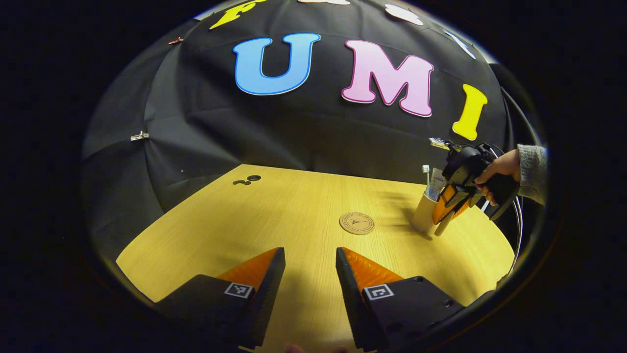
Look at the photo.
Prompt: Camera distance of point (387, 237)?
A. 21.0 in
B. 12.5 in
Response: B. 12.5 in

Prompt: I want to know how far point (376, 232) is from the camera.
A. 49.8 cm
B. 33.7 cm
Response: B. 33.7 cm

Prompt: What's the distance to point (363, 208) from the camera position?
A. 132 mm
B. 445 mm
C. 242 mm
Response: B. 445 mm

